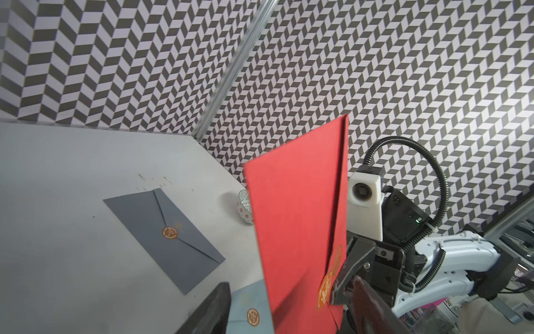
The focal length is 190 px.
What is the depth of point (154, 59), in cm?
47.6
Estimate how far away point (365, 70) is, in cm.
61.2
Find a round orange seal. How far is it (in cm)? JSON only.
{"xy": [253, 316], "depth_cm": 36.6}
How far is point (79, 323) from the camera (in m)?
0.22
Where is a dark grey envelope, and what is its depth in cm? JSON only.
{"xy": [188, 258], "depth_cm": 36.6}
